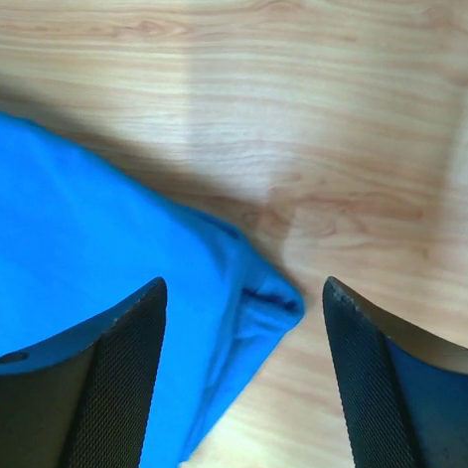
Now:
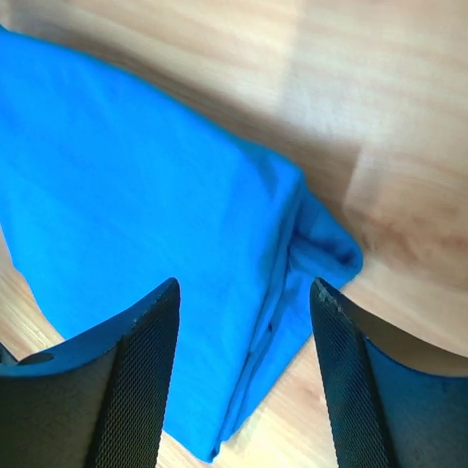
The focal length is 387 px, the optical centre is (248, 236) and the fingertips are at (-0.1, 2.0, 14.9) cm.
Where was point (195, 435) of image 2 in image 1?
[157, 463]
